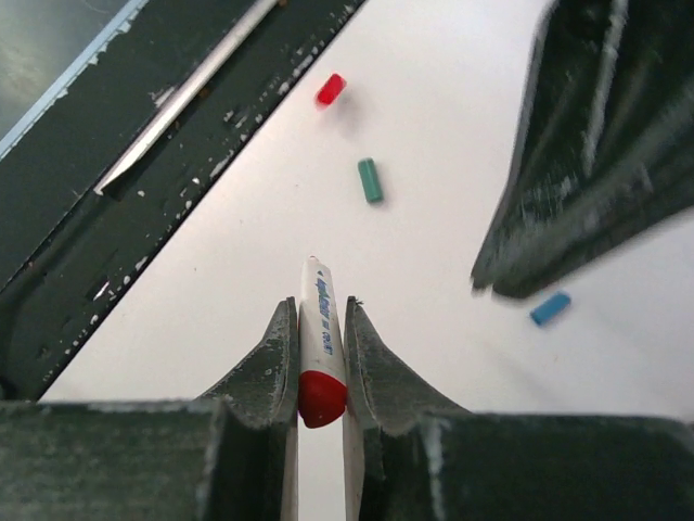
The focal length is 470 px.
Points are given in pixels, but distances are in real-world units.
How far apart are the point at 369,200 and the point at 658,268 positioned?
23.7 cm

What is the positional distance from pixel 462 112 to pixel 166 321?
0.882 feet

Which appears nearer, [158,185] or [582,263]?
[582,263]

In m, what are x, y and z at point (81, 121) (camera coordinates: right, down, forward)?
(-0.185, -0.097, 0.317)

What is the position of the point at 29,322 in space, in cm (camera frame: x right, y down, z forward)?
(-21.1, 4.1, 30.1)

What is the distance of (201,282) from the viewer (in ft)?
1.06

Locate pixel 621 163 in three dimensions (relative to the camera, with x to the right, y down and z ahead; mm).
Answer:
(57, -20, 99)

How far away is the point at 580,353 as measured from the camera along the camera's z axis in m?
0.36

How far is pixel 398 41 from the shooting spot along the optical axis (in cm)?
36.3

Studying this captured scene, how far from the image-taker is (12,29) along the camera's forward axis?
1.044 ft

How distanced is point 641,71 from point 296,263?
0.25m

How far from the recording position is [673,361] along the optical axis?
1.203ft

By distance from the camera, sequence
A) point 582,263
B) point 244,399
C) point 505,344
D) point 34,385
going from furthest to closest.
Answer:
point 505,344 → point 34,385 → point 582,263 → point 244,399

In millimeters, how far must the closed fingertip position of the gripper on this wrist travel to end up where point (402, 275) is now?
200

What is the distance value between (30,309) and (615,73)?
0.34 meters

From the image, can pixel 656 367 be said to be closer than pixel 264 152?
No

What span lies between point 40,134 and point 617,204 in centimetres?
35.0

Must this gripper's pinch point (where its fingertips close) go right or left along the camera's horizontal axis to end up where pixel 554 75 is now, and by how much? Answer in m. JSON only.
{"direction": "right", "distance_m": 0.062}

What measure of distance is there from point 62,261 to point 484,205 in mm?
304

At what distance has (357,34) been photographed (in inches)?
14.12

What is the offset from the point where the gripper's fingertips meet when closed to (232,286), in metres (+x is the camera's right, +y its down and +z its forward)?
(-0.073, 0.001, 0.176)

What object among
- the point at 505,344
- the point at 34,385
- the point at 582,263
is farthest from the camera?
the point at 505,344

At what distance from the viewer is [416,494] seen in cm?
4.4

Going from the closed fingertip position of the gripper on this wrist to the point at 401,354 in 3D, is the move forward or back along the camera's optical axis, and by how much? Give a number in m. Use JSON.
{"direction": "forward", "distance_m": 0.188}

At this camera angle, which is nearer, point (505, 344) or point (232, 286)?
point (232, 286)

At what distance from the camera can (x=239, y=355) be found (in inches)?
12.64

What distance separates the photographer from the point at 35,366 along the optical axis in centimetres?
29.9
